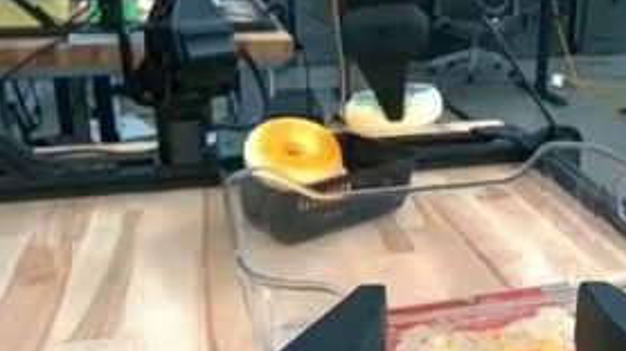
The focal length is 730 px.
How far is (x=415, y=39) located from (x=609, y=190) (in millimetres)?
174

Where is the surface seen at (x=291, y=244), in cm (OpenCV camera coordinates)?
(-1.5, 5.7, 61.7)

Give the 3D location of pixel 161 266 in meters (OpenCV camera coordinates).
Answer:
(-0.114, 0.071, 0.590)

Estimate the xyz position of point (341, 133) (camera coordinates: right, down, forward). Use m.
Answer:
(0.028, -0.038, 0.677)

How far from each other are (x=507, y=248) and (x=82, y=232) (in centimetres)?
36.2

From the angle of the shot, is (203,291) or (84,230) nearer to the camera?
(203,291)

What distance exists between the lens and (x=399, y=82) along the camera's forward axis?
0.576 meters

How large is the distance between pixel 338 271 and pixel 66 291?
0.195 m

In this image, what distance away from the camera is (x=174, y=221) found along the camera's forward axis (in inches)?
26.70

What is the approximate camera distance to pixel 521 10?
15.722ft

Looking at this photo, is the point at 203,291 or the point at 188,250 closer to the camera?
the point at 203,291

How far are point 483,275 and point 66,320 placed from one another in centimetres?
29.2

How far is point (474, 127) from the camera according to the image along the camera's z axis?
859 mm

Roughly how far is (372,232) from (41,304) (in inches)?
10.14

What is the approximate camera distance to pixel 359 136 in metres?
0.648

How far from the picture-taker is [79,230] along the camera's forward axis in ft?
2.200

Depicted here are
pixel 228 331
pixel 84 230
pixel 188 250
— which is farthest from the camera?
pixel 84 230

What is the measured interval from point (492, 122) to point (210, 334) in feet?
1.683

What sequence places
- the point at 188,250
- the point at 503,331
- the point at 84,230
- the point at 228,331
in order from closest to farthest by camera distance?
the point at 503,331 → the point at 228,331 → the point at 188,250 → the point at 84,230

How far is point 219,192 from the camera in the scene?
2.475 feet

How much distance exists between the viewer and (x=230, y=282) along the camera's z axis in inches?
21.93

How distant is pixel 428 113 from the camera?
615 millimetres
